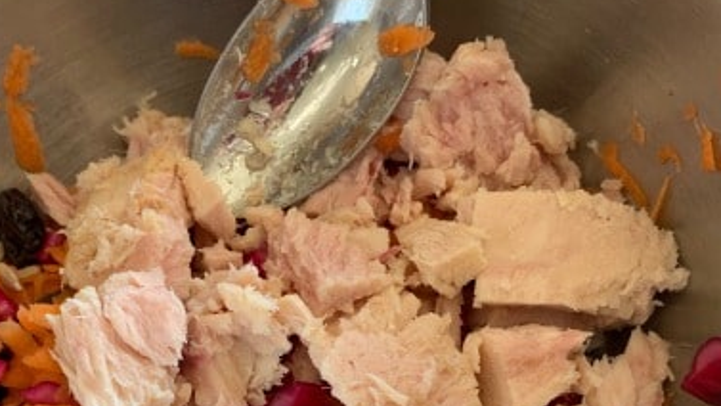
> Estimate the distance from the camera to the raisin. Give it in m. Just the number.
0.383
